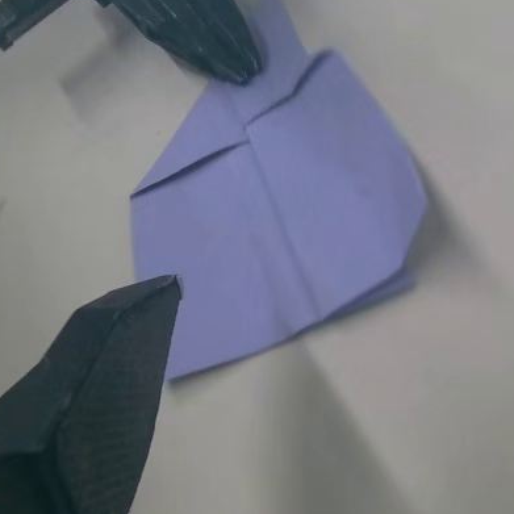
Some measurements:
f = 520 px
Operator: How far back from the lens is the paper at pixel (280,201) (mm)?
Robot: 159
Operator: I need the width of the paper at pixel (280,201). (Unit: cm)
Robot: 9.1
